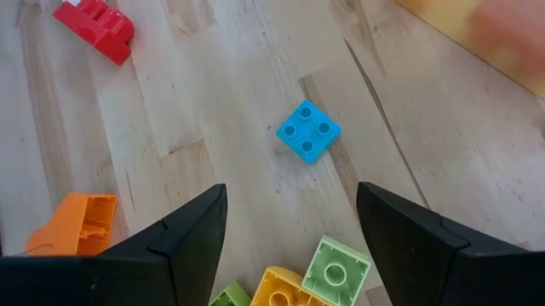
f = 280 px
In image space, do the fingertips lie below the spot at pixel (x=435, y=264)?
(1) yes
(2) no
2

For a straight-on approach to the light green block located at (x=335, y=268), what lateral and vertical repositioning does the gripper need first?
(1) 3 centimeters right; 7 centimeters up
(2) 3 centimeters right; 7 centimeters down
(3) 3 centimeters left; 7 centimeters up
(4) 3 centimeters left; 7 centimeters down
2

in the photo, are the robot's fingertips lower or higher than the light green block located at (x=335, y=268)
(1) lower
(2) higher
2

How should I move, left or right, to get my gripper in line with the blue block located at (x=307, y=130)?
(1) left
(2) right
2

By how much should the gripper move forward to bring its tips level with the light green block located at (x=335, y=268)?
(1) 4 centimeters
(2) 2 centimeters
1

